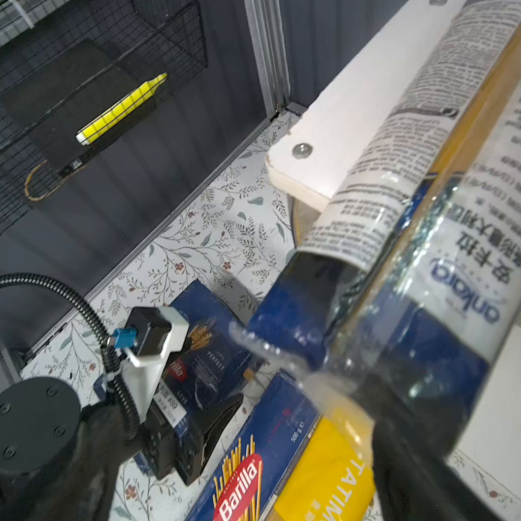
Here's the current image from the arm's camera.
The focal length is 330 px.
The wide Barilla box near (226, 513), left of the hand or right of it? left
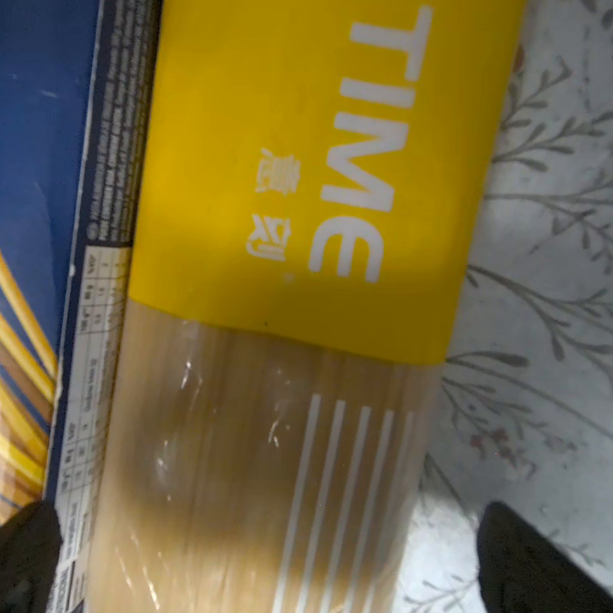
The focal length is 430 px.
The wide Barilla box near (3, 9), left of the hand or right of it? left
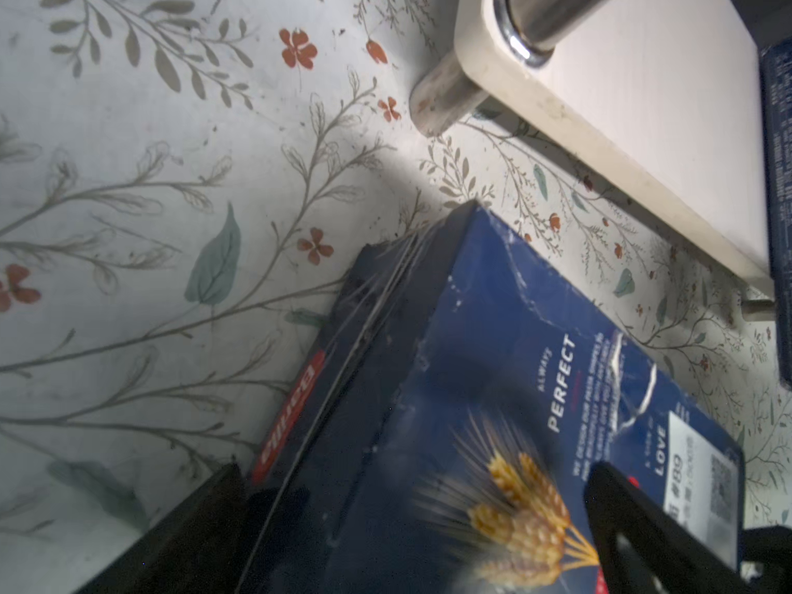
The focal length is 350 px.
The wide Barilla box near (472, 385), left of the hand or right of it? right
